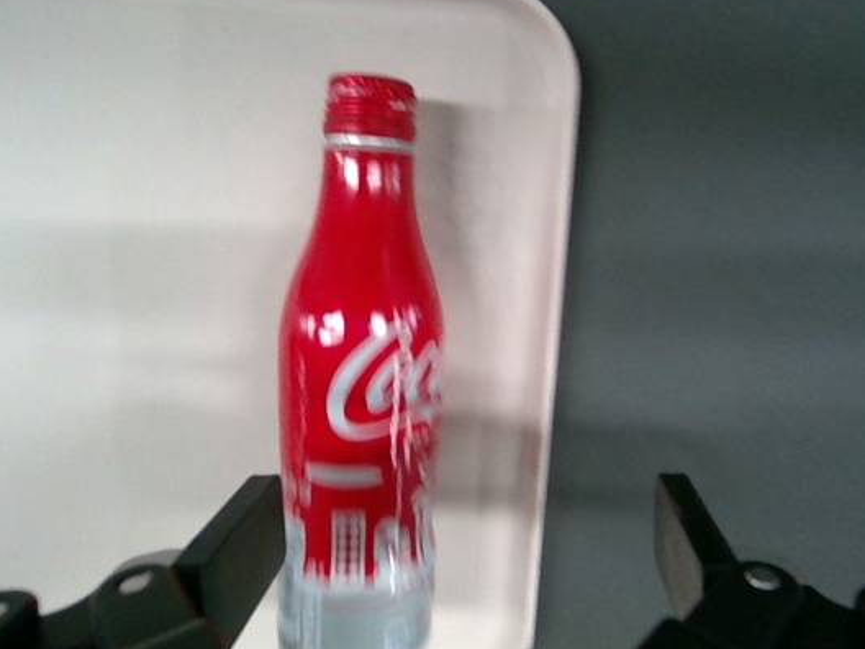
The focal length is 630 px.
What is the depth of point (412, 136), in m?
0.200
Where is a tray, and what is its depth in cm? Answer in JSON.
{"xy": [146, 87], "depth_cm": 22.7}
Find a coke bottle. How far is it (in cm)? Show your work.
Pixel: (361, 330)
Edge pixels: (280, 367), (439, 367)
Span in the image = 439 − 280 = 159 px
Actual span ≈ 4.9 cm
Distance from the camera = focal length × actual span ÷ span in the image = 630 × 4.9 ÷ 159 = 19.4 cm
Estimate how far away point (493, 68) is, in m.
0.229
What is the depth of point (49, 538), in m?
0.247
